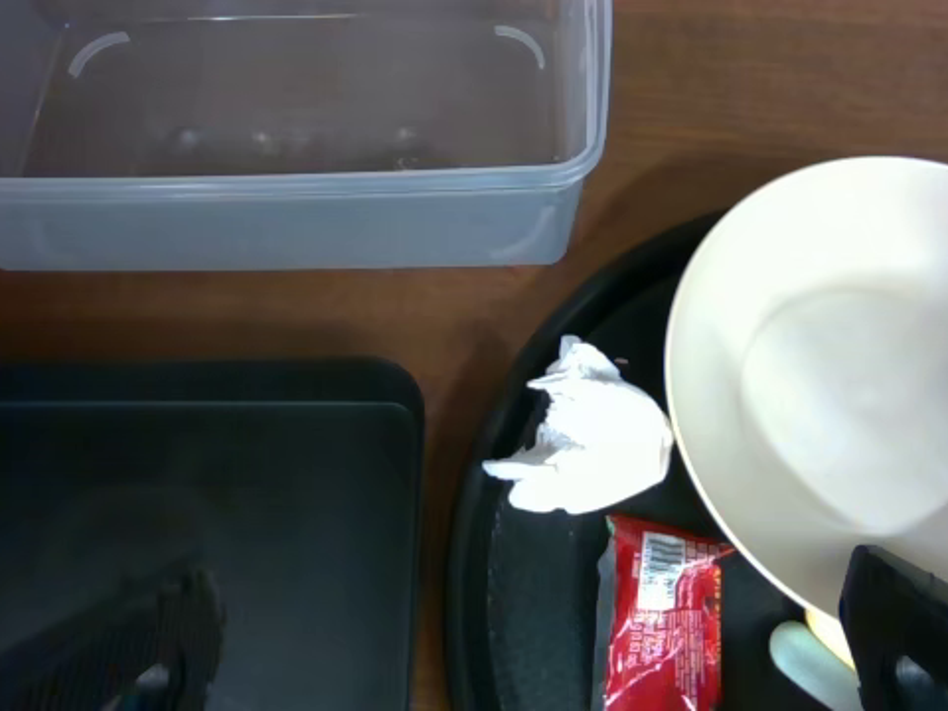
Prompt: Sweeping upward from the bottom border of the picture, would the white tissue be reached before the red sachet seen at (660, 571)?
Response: no

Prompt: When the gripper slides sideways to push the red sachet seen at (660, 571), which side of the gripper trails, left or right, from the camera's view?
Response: left

